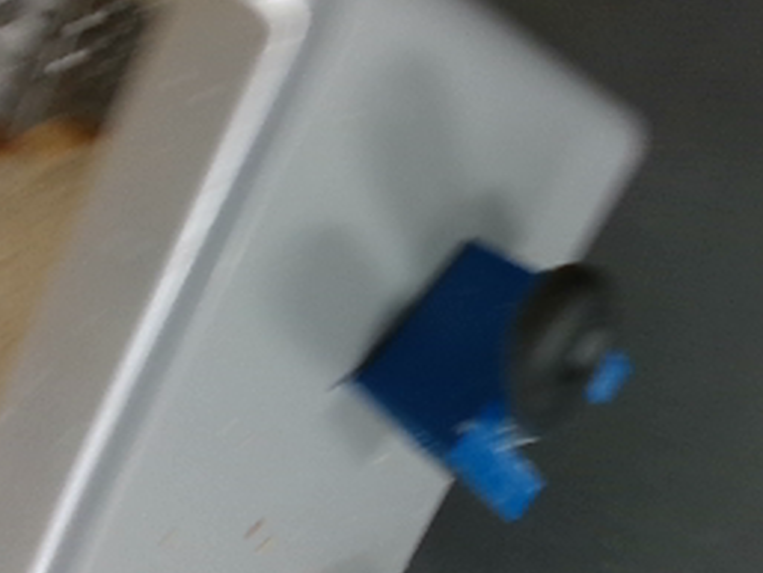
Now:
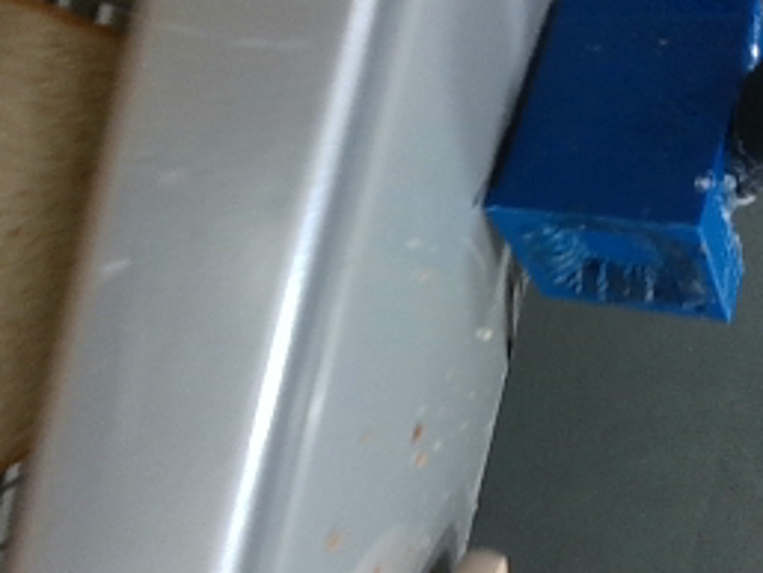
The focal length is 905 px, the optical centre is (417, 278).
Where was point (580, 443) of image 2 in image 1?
[574, 532]
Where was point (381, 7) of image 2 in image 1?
[177, 315]
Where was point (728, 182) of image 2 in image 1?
[504, 426]
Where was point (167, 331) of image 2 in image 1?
[20, 459]
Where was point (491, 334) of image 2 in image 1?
[388, 456]
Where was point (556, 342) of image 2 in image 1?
[581, 438]
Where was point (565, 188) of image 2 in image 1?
[397, 392]
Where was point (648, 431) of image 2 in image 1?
[634, 543]
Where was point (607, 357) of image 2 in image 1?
[619, 466]
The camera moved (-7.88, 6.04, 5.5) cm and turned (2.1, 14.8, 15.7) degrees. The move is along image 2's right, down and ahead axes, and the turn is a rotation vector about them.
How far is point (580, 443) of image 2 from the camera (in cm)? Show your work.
Same point in image 1: (574, 532)
Lens distortion: small
Without the rotation = (574, 532) rotated by (-2.1, -14.8, -15.7) degrees = (408, 542)
Disparity in x = 408 − 580 = -172 px
Pixels from centre = 408 − 417 = -9 px
Depth = (focal length × move right − pixels from centre × move ahead) / disparity = (905 × (-7.88) − (-9) × 5.5) / (-172) = (-7131.4 − (-49.5)) / (-172) = -7081.9 / (-172) = 41.2 cm
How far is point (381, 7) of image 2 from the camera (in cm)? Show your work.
Same point in image 1: (177, 315)
Lens distortion: small
Without the rotation = (177, 315) rotated by (-2.1, -14.8, -15.7) degrees = (-69, 459)
Disparity in y = 459 − 7 = 452 px
Pixels from centre = 459 − 278 = 181 px
Depth = (focal length × move down − pixels from centre × move ahead) / disparity = (905 × 6.04 − 181 × 5.5) / 452 = (5466.2 − 995.5) / 452 = 4470.7 / 452 = 9.9 cm
